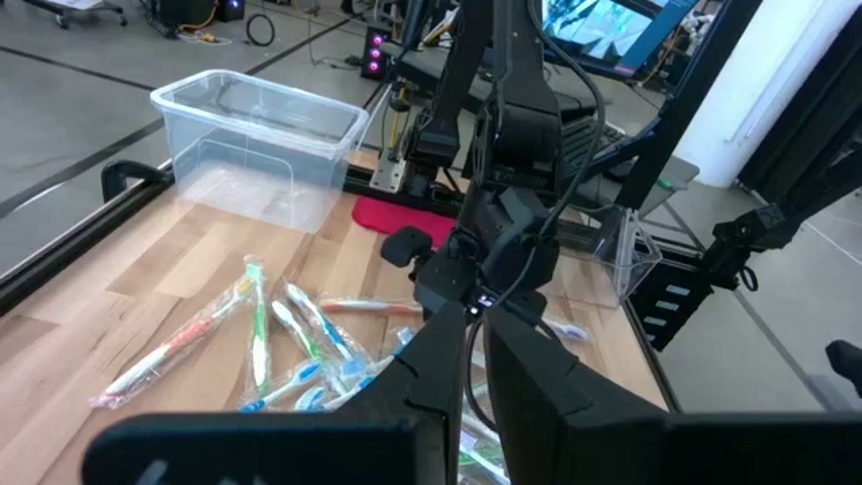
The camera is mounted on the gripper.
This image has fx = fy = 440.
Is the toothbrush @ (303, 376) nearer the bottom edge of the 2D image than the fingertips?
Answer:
yes
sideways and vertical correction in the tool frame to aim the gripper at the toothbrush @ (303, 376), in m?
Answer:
left: 0.141 metres / down: 0.212 metres
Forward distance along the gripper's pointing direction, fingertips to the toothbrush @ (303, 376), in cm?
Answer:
~26.3 centimetres
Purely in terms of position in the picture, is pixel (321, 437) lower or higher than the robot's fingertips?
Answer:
lower
